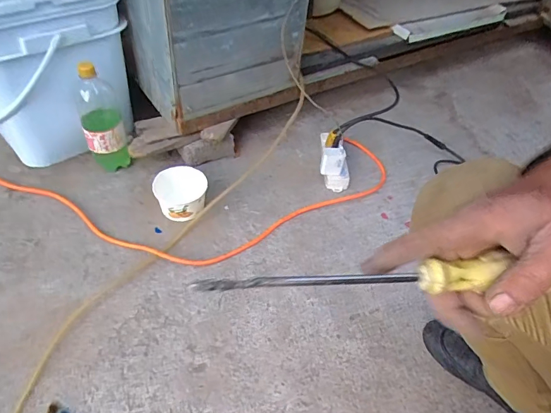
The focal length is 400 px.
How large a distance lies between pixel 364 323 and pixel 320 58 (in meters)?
0.70

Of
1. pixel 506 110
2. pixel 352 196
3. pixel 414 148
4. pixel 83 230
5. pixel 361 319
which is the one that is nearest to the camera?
pixel 361 319

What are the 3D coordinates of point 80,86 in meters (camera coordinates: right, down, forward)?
(-0.366, -0.225, 0.750)

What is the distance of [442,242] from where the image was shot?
0.860ft

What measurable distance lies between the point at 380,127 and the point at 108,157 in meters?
0.67

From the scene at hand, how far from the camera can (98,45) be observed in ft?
2.54

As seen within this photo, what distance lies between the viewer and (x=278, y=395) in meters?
0.59

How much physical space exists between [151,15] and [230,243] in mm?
457

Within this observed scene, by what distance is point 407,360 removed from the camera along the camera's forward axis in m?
0.65

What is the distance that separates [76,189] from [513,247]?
2.601 feet

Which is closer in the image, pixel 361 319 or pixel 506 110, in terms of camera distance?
pixel 361 319

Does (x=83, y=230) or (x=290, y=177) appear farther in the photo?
(x=290, y=177)

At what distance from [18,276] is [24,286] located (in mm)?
27

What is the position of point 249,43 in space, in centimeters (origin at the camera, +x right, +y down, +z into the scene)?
(-5.0, -32.0, 78.4)

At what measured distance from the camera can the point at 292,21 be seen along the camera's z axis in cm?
80.9

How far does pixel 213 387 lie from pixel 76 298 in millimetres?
278

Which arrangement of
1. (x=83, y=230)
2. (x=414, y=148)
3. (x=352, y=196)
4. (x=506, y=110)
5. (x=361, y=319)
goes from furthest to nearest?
(x=506, y=110)
(x=414, y=148)
(x=352, y=196)
(x=83, y=230)
(x=361, y=319)

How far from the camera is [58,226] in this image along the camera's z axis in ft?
2.54

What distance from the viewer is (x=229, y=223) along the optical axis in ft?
2.65

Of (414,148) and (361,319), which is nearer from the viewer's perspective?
(361,319)

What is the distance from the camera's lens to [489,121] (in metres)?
1.13

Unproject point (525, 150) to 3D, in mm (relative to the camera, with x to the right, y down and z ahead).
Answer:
(672, -150, 1072)

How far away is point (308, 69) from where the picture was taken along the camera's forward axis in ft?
3.34
